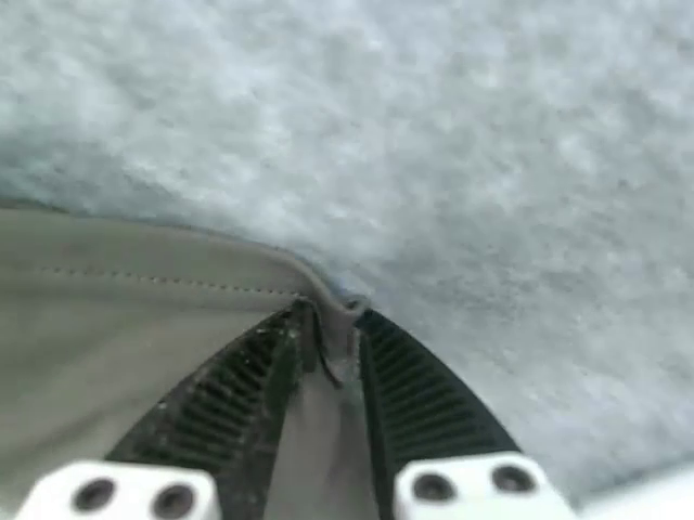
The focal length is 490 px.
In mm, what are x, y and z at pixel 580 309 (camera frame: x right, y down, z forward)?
(58, 13, 119)

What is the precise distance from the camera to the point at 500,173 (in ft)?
0.336

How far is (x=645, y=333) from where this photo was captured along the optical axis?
0.395 ft

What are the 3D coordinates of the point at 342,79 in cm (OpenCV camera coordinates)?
(0.0, -3.4, 9.6)

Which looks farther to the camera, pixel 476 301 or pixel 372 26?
pixel 476 301

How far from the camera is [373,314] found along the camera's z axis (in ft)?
0.415

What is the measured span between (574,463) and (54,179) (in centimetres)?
16.8

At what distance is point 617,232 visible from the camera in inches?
4.17

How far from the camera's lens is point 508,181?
10.3 centimetres

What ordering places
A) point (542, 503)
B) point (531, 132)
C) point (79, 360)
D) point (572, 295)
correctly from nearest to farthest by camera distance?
1. point (542, 503)
2. point (531, 132)
3. point (572, 295)
4. point (79, 360)

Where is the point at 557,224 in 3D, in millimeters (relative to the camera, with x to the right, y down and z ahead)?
(47, -6, 107)

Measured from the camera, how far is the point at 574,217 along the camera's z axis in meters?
0.105

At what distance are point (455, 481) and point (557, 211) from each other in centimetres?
6.0

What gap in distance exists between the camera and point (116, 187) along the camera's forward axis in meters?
0.119

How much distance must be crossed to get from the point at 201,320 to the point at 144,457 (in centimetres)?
5.6

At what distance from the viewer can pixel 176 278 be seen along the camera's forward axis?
128 millimetres

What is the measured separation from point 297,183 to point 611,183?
65 mm

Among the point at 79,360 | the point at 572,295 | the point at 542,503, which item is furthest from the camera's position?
the point at 79,360

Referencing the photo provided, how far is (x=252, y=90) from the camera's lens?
10.0 cm

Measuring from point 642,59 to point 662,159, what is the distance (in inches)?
0.82

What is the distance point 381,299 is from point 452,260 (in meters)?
0.022

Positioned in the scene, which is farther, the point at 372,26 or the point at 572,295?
the point at 572,295
